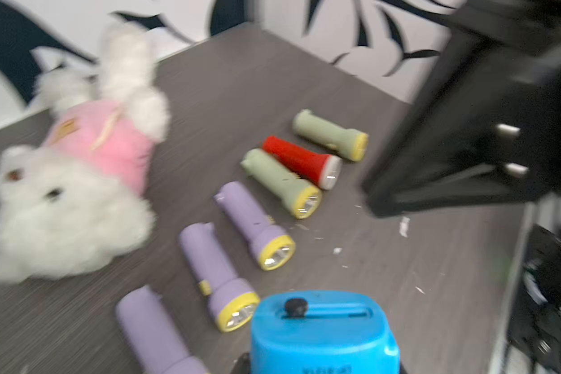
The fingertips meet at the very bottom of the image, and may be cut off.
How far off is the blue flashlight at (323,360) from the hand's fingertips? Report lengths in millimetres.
34
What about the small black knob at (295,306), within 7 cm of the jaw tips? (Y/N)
Y
